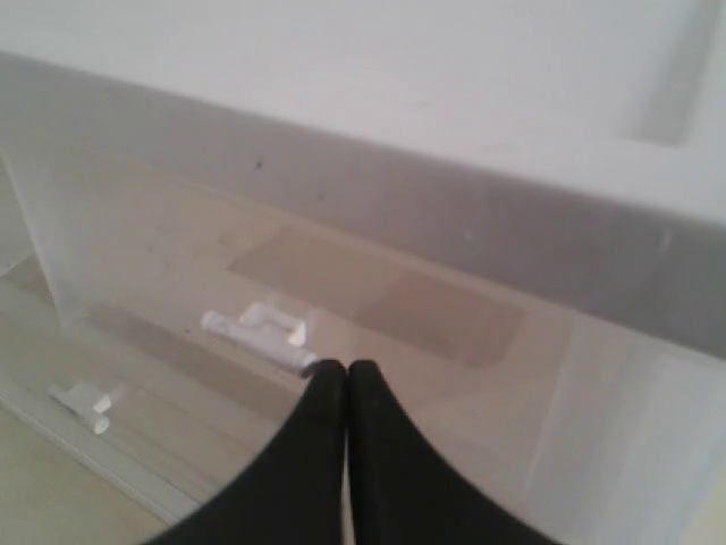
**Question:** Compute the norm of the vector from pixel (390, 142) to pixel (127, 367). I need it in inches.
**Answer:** The 3D distance between pixel (390, 142) and pixel (127, 367) comes to 5.8in.

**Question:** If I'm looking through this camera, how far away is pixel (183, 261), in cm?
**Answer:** Seen from the camera, pixel (183, 261) lies at a depth of 15.1cm.

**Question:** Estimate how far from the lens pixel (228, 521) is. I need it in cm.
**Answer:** From the viewpoint of this photo, pixel (228, 521) is 6.2cm away.

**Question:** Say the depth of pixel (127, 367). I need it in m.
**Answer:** From where the picture was taken, pixel (127, 367) is about 0.191m away.

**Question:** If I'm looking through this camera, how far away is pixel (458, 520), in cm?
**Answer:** The z-distance from the camera to pixel (458, 520) is 6.3cm.

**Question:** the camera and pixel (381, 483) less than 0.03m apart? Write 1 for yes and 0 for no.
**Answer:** 0

